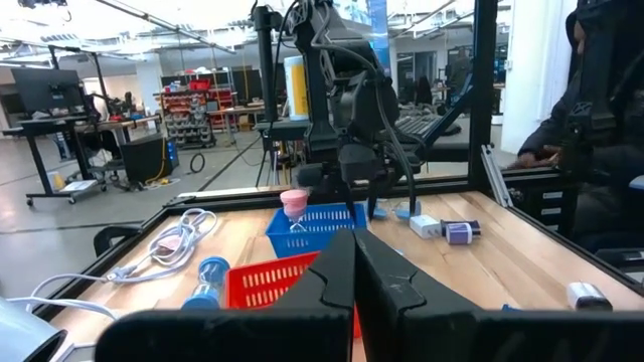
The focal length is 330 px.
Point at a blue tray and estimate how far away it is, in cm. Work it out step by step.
Position in the image: (327, 217)
Edges: (267, 235), (365, 219)
Size in pixels = √((365 − 267)² + (235 − 219)²) = 99 px
Real size ≈ 16.6 cm
Depth = focal length × real size ÷ size in pixels = 330 × 16.6 ÷ 99 = 55.3 cm
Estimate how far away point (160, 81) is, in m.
4.69
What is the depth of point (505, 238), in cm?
52.7
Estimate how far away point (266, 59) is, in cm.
116.4
